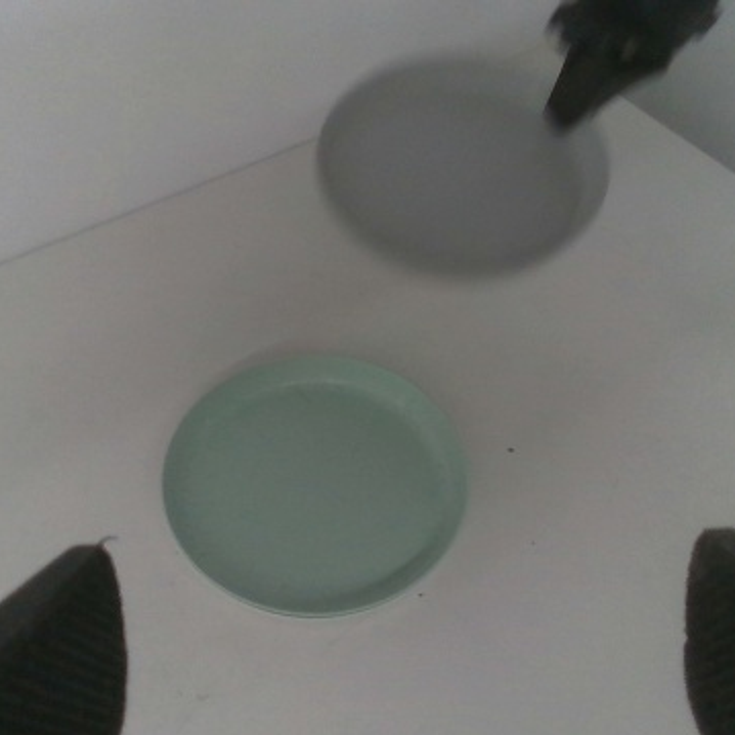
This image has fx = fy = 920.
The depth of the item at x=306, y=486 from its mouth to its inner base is 0.012 meters.
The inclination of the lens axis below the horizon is 51°.
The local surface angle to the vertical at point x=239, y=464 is 89°.
